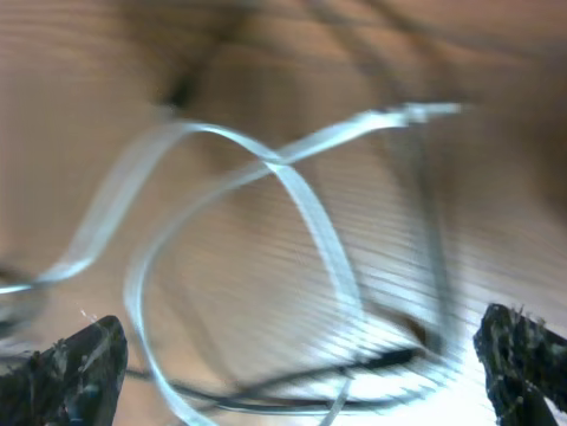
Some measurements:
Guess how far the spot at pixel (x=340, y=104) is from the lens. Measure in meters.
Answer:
Roughly 0.173 m.
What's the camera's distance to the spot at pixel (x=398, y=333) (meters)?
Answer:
0.158 m from the camera.
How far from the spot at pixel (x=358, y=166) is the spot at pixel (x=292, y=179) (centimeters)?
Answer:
Roughly 3.5 cm.
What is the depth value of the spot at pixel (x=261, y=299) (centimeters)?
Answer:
Around 19.9 cm.
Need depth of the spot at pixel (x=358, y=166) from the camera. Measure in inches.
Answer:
6.6 in.
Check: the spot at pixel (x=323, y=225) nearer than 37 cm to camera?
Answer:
Yes.
